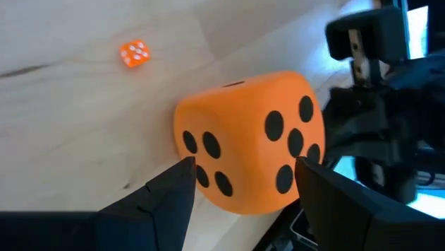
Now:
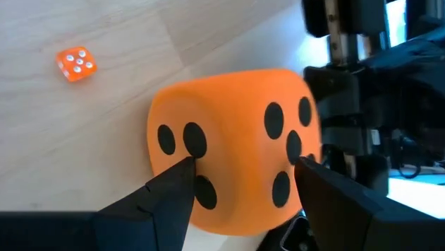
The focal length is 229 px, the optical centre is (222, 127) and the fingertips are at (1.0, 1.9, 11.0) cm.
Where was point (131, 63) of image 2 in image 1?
[175, 55]
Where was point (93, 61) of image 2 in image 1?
[148, 51]
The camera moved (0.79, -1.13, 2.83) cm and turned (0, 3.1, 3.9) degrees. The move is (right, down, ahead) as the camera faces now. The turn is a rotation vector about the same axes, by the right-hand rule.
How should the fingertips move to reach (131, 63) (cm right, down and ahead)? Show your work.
Same point in image 1: (175, 55)
Lens distortion: small
Without the rotation = (175, 55) rotated by (0, -3.1, -3.9) degrees = (157, 58)
Disparity in x = 157 - 131 = 26 px
Pixels from centre = 157 - 222 = -65 px
Depth = (focal length * move right - pixels from centre * move ahead) / disparity = (229 * 0.79 - (-65) * 2.83) / 26 = (180.91 - (-183.95)) / 26 = 364.86 / 26 = 14.0 cm
Right of the camera = (x - centre x) * depth / focal length = (131 - 222) * 14.0 / 229 = -5.6 cm
Down from the camera = (y - centre y) * depth / focal length = (63 - 127) * 14.0 / 229 = -3.9 cm
Offset = (right, down, depth) - fingertips = (-5.6, -3.9, 14.0) - (1.0, 1.9, 11.0) = (-6.6, -5.8, 3.0) cm
Between the fingers? no
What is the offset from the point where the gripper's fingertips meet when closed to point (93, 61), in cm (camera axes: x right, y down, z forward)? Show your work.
Same point in image 1: (148, 51)
Lens distortion: small
Without the rotation = (148, 51) rotated by (0, -3.1, -3.9) degrees = (129, 55)
Disparity in x = 129 - 93 = 36 px
Pixels from centre = 129 - 222 = -93 px
Depth = (focal length * move right - pixels from centre * move ahead) / disparity = (229 * 0.79 - (-93) * 2.83) / 36 = (180.91 - (-263.19)) / 36 = 444.1 / 36 = 12.3 cm
Right of the camera = (x - centre x) * depth / focal length = (93 - 222) * 12.3 / 229 = -6.9 cm
Down from the camera = (y - centre y) * depth / focal length = (61 - 127) * 12.3 / 229 = -3.5 cm
Offset = (right, down, depth) - fingertips = (-6.9, -3.5, 12.3) - (1.0, 1.9, 11.0) = (-7.9, -5.4, 1.3) cm
Between the fingers? no
